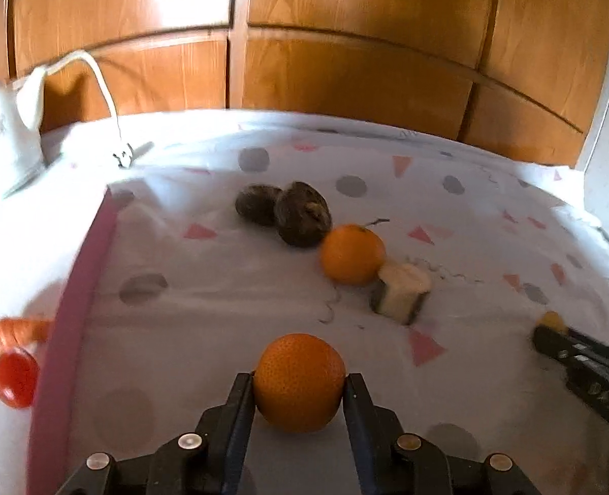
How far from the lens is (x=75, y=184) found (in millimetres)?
257

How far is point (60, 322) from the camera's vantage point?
0.351ft

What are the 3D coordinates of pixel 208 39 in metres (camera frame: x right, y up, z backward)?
(-0.128, 0.297, -0.351)

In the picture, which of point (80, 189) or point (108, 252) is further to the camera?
point (80, 189)

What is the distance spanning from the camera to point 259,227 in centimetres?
22.8

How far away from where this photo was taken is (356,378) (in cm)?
10.6

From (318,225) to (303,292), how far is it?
52mm

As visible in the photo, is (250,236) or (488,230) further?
(488,230)

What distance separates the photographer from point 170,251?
194 mm

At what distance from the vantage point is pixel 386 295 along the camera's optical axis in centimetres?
16.9

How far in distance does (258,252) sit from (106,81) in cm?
39.3

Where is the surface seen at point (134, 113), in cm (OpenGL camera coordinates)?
(-24.9, 21.2, -39.0)

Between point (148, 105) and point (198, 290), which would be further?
point (148, 105)

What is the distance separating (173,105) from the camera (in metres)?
0.400

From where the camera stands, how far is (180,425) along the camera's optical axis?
0.345 ft

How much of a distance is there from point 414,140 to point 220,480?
0.495 metres

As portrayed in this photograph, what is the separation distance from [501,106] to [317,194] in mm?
477
